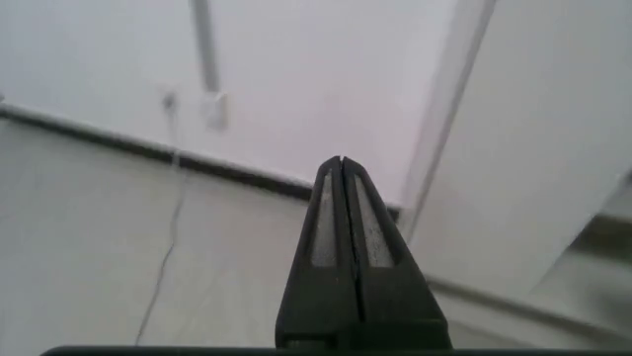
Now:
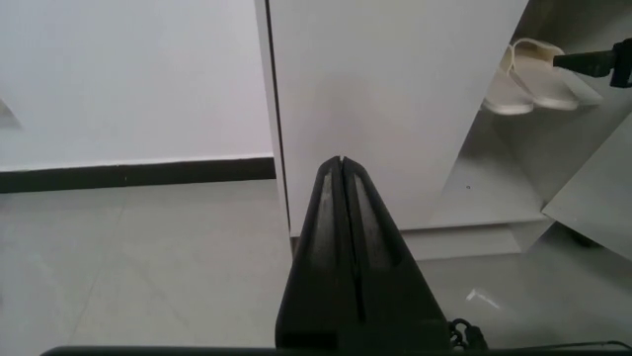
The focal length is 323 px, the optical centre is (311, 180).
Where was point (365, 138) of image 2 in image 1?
[491, 206]
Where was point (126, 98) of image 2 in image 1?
[303, 130]
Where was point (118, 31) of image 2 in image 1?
[319, 87]
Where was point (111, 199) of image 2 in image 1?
[259, 197]
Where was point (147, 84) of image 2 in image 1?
[322, 124]
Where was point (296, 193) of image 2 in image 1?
[422, 231]
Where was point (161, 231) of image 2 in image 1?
[291, 232]
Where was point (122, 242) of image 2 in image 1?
[262, 232]
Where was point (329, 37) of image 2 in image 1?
[489, 134]
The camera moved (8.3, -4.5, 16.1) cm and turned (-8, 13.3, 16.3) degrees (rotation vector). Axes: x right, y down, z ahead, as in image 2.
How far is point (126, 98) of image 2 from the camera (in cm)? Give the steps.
Same point in image 1: (303, 130)
Lens distortion: small
With the camera's turn undone = (303, 130) rotated by (8, -13.3, -16.3) degrees = (204, 96)
Parallax in x = 204 - 126 = 78 px
Pixels from centre = 204 - 311 = -107 px
Depth = (focal length * move right - pixels from centre * move ahead) / parallax = (323 * 8.3 - (-107) * 16.1) / 78 = (2680.9 - (-1722.7)) / 78 = 4403.6 / 78 = 56.5 cm
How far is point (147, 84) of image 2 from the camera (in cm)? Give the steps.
Same point in image 1: (322, 124)
Lens distortion: small
With the camera's turn undone = (322, 124) rotated by (8, -13.3, -16.3) degrees = (222, 85)
Parallax in x = 222 - 147 = 75 px
Pixels from centre = 222 - 311 = -89 px
Depth = (focal length * move right - pixels from centre * move ahead) / parallax = (323 * 8.3 - (-89) * 16.1) / 75 = (2680.9 - (-1432.9)) / 75 = 4113.8 / 75 = 54.9 cm
